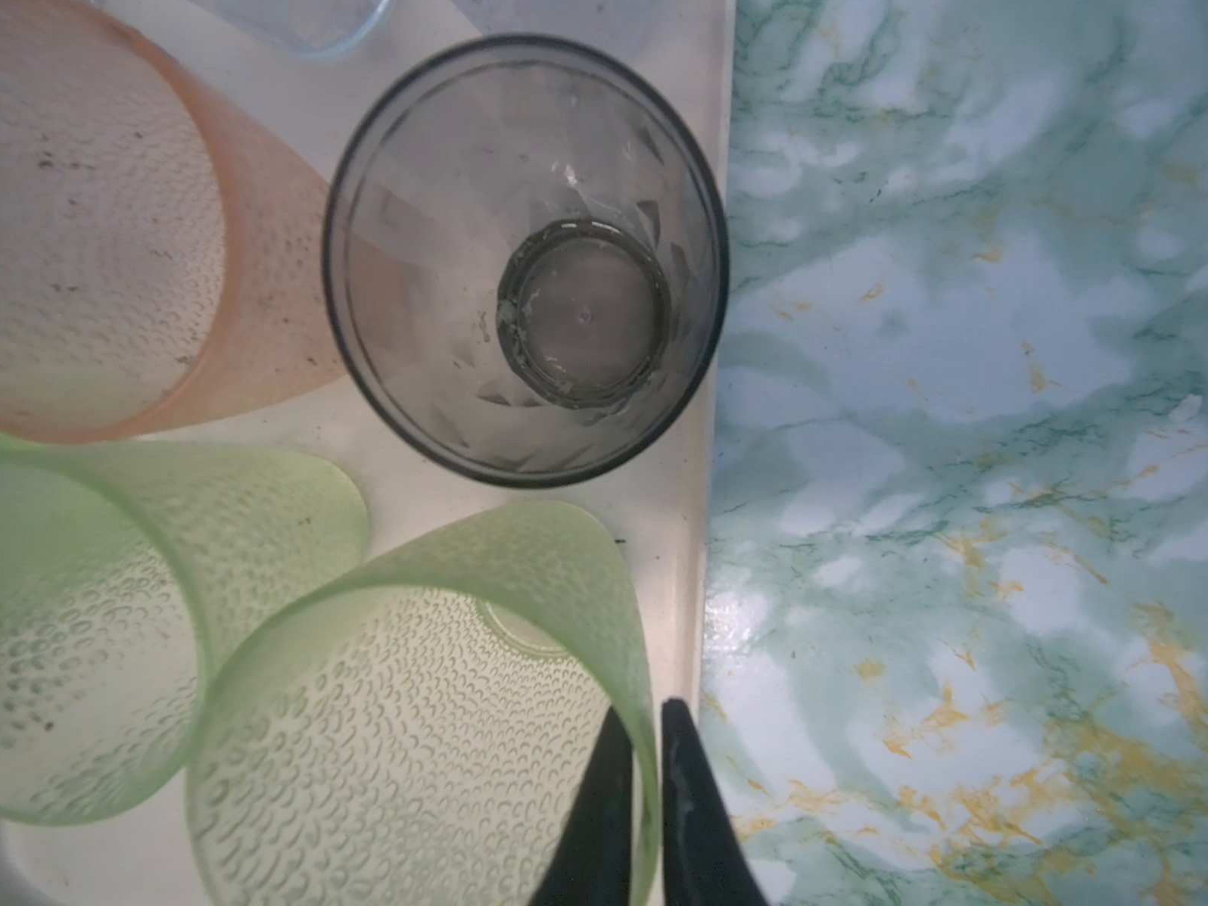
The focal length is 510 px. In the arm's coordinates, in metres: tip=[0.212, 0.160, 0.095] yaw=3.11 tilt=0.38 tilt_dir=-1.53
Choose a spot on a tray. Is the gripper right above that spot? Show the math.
Tray: at (680, 509)
Spot straight below the gripper: (638, 728)
Gap right in the picture ~ 0.012 m
Gap up in the picture ~ 0.020 m
Picture right, in the arm's axes = (cos(yaw), sin(yaw)) = (cos(3.11), sin(3.11)) = (-1.000, 0.032)
Picture up, in the arm's axes = (-sin(yaw), cos(yaw)) = (-0.032, -1.000)
Move = gap right * picture right + gap up * picture up = 0.012 * (-1.000, 0.032) + 0.020 * (-0.032, -1.000) = (-0.013, -0.020) m
Target = tip + move = (0.212, 0.160) + (-0.013, -0.020) = (0.199, 0.140) m
Distance to move = sqrt((-0.013)**2 + (-0.020)**2) = 0.024 m
Lined up (within 0.02 m)? 0.024 >= 0.02, so no
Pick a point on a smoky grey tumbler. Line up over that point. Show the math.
Smoky grey tumbler: at (530, 257)
Spot straight below the gripper: (638, 728)
Gap right in the picture ~ -0.036 m
Gap up in the picture ~ 0.098 m
Picture right, in the arm's axes = (cos(yaw), sin(yaw)) = (cos(3.11), sin(3.11)) = (-1.000, 0.032)
Picture up, in the arm's axes = (-sin(yaw), cos(yaw)) = (-0.032, -1.000)
Move = gap right * picture right + gap up * picture up = -0.036 * (-1.000, 0.032) + 0.098 * (-0.032, -1.000) = (0.033, -0.099) m
Target = tip + move = (0.212, 0.160) + (0.033, -0.099) = (0.245, 0.061) m
Distance to move = sqrt(0.033**2 + (-0.099)**2) = 0.104 m
Already lined up (within 0.02 m)? 0.104 >= 0.02, so no
